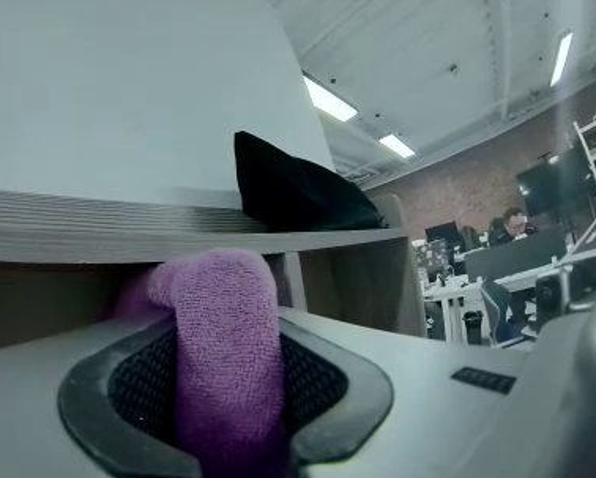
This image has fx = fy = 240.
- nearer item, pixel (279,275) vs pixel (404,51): Pixel (279,275)
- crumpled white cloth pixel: No crumpled white cloth in this image
